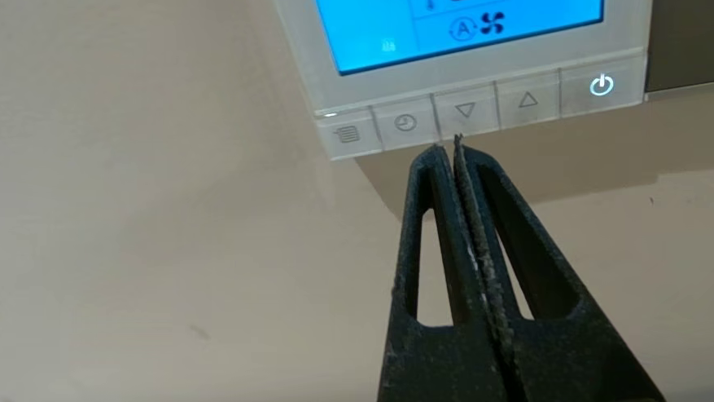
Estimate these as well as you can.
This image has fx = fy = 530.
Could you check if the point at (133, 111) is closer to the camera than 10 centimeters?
No.
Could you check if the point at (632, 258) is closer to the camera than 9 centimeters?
No.
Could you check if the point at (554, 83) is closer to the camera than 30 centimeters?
Yes.
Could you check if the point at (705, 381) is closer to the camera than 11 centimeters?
No.
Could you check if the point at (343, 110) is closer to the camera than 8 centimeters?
No.
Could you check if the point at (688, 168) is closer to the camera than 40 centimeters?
Yes.
